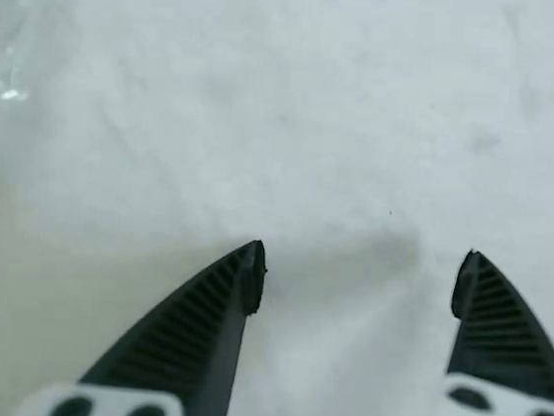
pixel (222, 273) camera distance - 11.8 centimeters.
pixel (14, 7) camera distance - 12.1 centimeters.
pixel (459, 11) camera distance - 14.8 centimeters.
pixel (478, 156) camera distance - 15.6 centimeters.
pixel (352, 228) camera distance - 15.1 centimeters.
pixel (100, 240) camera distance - 13.7 centimeters.
